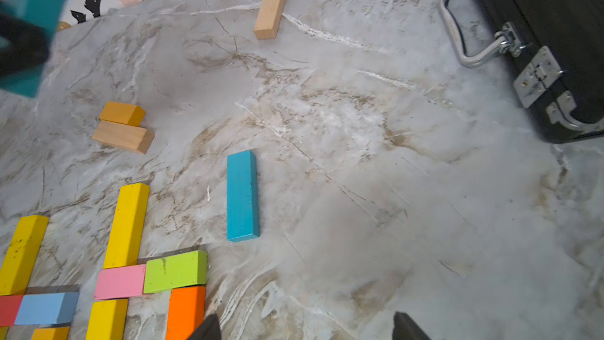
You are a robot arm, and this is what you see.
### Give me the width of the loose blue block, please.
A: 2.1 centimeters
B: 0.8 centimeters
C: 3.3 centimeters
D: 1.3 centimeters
C

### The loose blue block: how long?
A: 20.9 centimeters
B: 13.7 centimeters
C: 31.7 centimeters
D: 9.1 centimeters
D

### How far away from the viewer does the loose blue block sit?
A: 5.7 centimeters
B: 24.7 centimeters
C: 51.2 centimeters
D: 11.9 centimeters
B

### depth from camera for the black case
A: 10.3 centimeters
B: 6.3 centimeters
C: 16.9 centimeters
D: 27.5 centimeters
C

